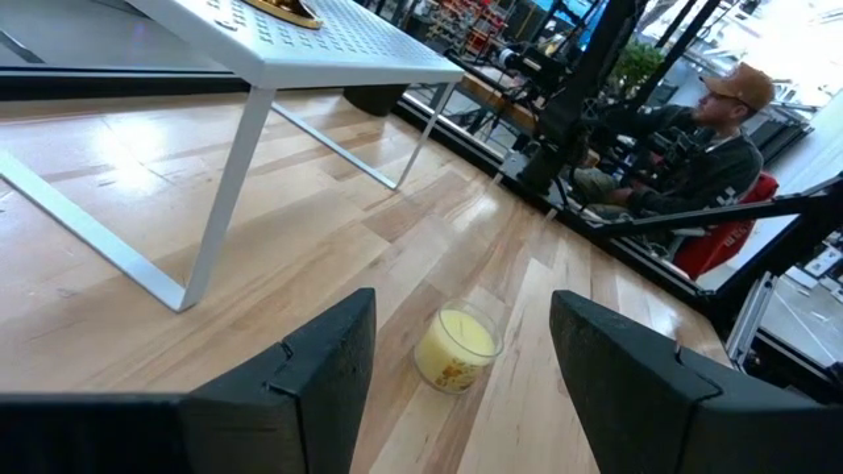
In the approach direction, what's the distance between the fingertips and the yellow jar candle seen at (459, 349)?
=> About 14.8 cm.
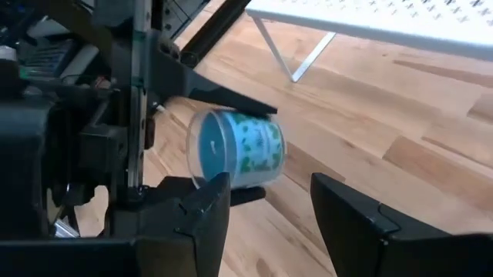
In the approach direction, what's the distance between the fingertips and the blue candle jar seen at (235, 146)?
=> About 2.6 cm.
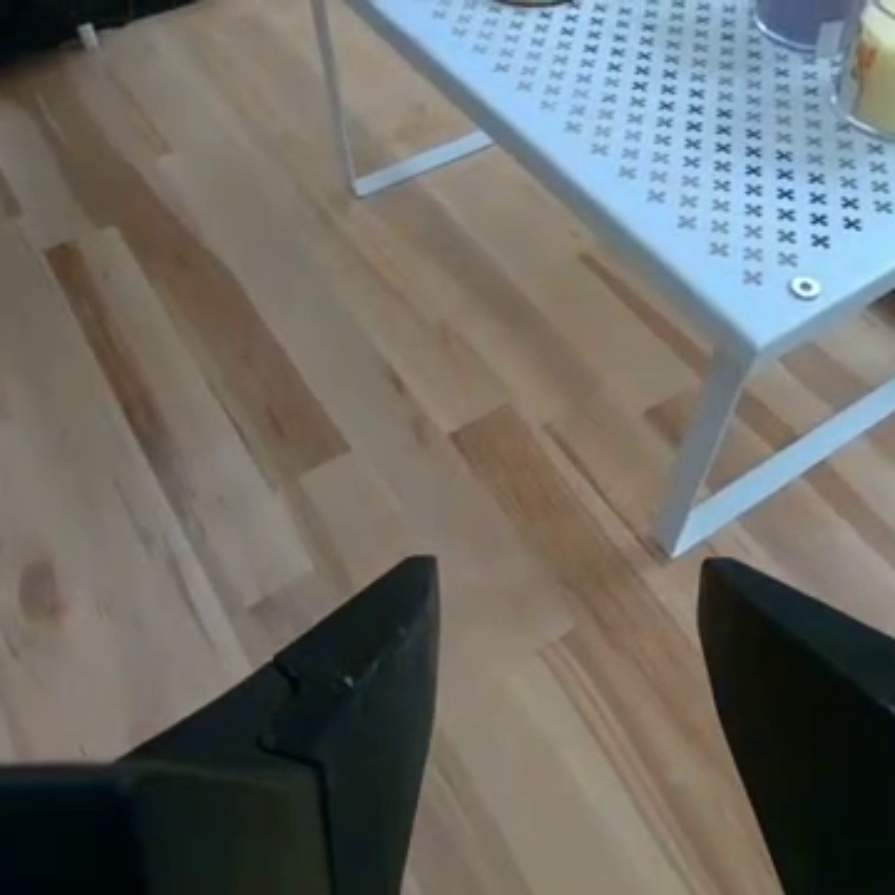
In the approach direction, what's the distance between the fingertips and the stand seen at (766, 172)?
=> About 21.1 cm.
